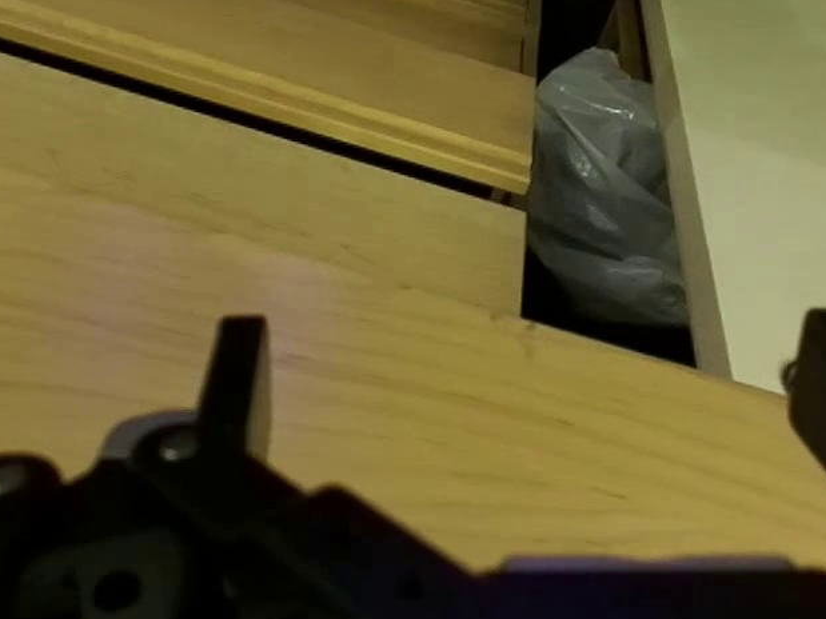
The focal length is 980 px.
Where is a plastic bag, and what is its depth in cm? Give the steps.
Pixel: (602, 230)
Edge pixels: (575, 58), (614, 320)
Size in pixels = sqrt((614 - 575)^2 + (320 - 58)^2) = 265 px
True size ≈ 29.5 cm
Depth = focal length * true size / size in pixels = 980 * 29.5 / 265 = 109.1 cm
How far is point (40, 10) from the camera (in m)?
0.89
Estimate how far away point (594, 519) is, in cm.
21.6
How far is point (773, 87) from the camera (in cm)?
94.8
